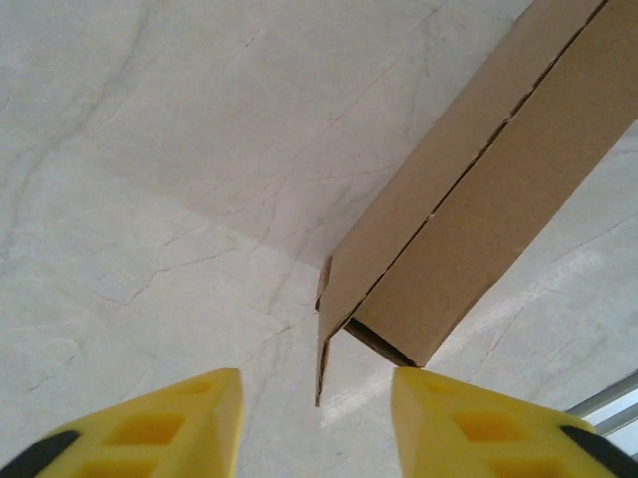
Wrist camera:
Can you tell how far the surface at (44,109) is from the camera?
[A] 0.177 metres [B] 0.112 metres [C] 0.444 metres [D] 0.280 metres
D
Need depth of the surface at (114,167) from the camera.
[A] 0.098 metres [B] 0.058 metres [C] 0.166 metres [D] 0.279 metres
D
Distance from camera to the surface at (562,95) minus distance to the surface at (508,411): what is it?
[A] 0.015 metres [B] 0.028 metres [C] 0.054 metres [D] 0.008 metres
C
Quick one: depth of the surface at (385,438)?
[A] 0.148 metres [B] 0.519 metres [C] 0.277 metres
C
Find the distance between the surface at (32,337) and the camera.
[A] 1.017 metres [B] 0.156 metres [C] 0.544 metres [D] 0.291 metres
D
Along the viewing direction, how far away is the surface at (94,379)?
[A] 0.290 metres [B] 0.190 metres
A
